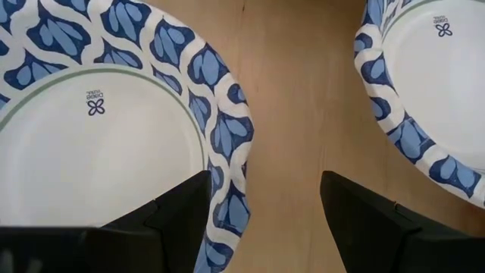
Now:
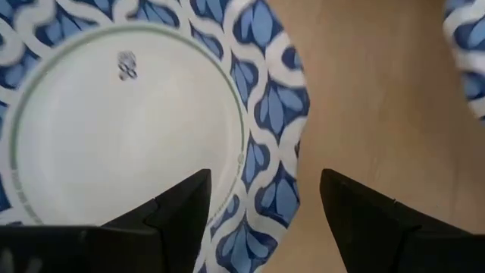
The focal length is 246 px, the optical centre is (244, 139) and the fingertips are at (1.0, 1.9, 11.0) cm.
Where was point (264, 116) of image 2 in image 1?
[218, 142]
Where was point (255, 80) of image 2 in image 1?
[209, 112]
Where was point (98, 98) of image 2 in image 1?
[67, 134]
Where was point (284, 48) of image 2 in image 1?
[229, 86]
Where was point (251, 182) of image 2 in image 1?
[210, 200]
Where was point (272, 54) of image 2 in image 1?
[219, 92]
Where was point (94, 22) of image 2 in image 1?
[63, 66]
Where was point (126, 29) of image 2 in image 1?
[94, 70]
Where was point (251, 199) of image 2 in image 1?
[210, 214]
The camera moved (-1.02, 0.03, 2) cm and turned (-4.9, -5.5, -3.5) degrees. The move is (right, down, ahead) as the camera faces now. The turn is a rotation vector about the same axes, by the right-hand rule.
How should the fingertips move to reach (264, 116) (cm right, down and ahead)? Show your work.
In image 1: (218, 142)
Lens distortion: small
Without the rotation = (218, 142) rotated by (4.9, 5.5, 3.5) degrees = (242, 120)
Disparity in x = 242 - 264 = -22 px
Pixels from centre = 242 - 244 = -2 px
Depth = (focal length * move right - pixels from centre * move ahead) / disparity = (246 * (-1.02) - (-2) * 2) / (-22) = (-250.92 - (-4)) / (-22) = -246.92 / (-22) = 11.2 cm
Right of the camera = (x - centre x) * depth / focal length = (264 - 244) * 11.2 / 246 = 0.9 cm
Down from the camera = (y - centre y) * depth / focal length = (116 - 139) * 11.2 / 246 = -1.0 cm
From the fingertips = (right, down, depth) - fingertips = (0.9, -1.0, 11.2) - (1.0, 1.9, 11.0) = (-0.1, -2.9, 0.2) cm
Between the fingers? no
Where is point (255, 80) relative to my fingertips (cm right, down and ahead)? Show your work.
In image 1: (209, 112)
Lens distortion: small
Without the rotation = (209, 112) rotated by (4.9, 5.5, 3.5) degrees = (235, 89)
Disparity in x = 235 - 255 = -20 px
Pixels from centre = 235 - 244 = -9 px
Depth = (focal length * move right - pixels from centre * move ahead) / disparity = (246 * (-1.02) - (-9) * 2) / (-20) = (-250.92 - (-18)) / (-20) = -232.92 / (-20) = 11.6 cm
Right of the camera = (x - centre x) * depth / focal length = (255 - 244) * 11.6 / 246 = 0.5 cm
Down from the camera = (y - centre y) * depth / focal length = (80 - 139) * 11.6 / 246 = -2.8 cm
From the fingertips = (right, down, depth) - fingertips = (0.5, -2.8, 11.6) - (1.0, 1.9, 11.0) = (-0.5, -4.7, 0.6) cm
Between the fingers? no
